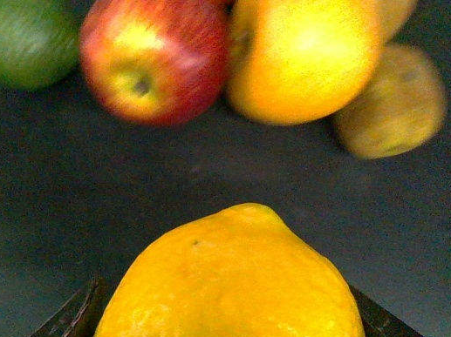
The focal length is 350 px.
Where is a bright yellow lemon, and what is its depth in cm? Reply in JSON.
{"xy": [227, 323], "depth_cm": 6.3}
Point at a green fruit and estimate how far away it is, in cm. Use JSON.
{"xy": [3, 39], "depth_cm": 18.6}
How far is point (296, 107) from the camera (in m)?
0.183
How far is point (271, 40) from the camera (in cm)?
16.0
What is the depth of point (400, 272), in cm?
21.5
